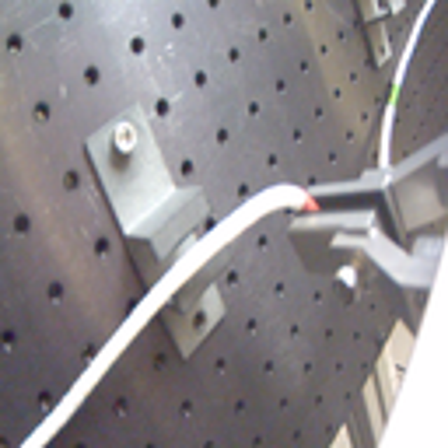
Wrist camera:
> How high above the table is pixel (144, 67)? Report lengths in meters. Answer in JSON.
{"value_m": 0.000}
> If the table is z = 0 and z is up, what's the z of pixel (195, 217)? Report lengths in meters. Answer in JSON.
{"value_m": 0.028}
